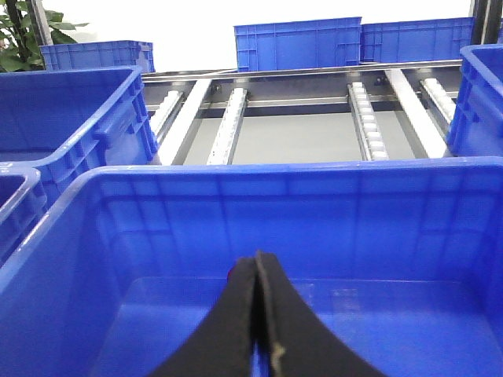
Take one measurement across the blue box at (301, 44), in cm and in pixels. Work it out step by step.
Actual size ≈ 42.4 cm
Endpoints: (236, 49), (359, 40)
Apparent size = sqrt((359 - 236)^2 + (49 - 40)^2) = 123 px
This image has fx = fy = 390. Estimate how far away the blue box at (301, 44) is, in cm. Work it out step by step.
Distance = focal length * actual size / apparent size = 390 * 42.4 / 123 = 134.4 cm
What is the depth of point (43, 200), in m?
0.422
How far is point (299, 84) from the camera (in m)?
1.024
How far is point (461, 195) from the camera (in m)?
0.377
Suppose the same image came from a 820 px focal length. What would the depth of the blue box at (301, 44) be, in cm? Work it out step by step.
Distance = focal length * actual size / apparent size = 820 * 42.4 / 123 = 282.7 cm
